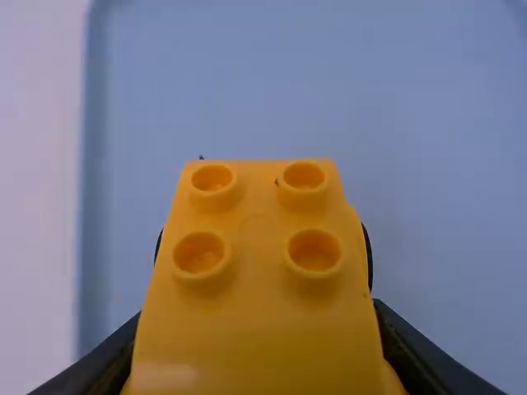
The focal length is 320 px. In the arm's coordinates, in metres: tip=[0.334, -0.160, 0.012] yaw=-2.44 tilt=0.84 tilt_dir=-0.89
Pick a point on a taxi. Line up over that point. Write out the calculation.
Taxi: at (255, 304)
Where the gripper would land: (266, 319)
Gap right in the picture ≈ -0.003 m
Gap up in the picture ≈ 0.001 m
Picture right, in the arm's axes = (cos(yaw), sin(yaw)) = (cos(-2.44), sin(-2.44)) = (-0.764, -0.645)
Picture up, in the arm's axes = (-sin(yaw), cos(yaw)) = (0.645, -0.764)
Move = gap right · picture right + gap up · picture up = -0.003 · (-0.764, -0.645) + 0.001 · (0.645, -0.764) = (0.003, 0.001) m
Goal = tip + move = (0.334, -0.160) + (0.003, 0.001) = (0.337, -0.159) m
Length of the move = √(0.003² + 0.001²) = 0.003 m
Lined up before moving (within 0.02 m)? 0.003 < 0.02, so yes
